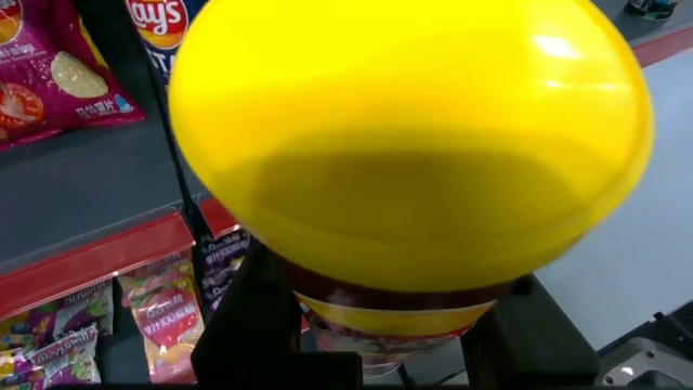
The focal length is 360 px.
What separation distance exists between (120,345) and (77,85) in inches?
19.62

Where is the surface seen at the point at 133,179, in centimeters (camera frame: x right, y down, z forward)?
(-22.3, -2.7, 35.4)

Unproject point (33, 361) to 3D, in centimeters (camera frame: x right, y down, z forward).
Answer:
(-56.2, 27.5, 61.0)

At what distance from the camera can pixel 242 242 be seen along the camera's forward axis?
2.440ft

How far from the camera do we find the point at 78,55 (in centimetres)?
37.4

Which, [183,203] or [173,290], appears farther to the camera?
[173,290]

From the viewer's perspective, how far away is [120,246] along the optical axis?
0.318 meters

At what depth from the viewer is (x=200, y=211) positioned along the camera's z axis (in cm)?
34.4

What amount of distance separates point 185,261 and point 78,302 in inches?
8.60

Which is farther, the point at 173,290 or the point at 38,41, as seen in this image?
the point at 173,290

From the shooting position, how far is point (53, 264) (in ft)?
0.997

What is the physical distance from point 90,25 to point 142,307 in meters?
0.477

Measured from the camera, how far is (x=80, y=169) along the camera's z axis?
1.196 feet

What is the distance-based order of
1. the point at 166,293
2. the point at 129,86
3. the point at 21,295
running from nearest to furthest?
the point at 21,295
the point at 129,86
the point at 166,293

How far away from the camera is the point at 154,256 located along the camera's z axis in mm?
336

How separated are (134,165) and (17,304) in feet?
0.524

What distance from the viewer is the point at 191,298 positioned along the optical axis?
662 millimetres

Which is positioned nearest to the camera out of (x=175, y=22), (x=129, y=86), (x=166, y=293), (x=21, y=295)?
(x=175, y=22)

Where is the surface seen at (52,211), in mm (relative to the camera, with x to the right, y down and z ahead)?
(-288, 6, 331)

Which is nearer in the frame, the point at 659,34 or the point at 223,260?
the point at 659,34

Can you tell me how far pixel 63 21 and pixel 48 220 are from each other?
8.72 inches

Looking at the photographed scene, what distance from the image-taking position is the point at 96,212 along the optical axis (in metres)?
0.328
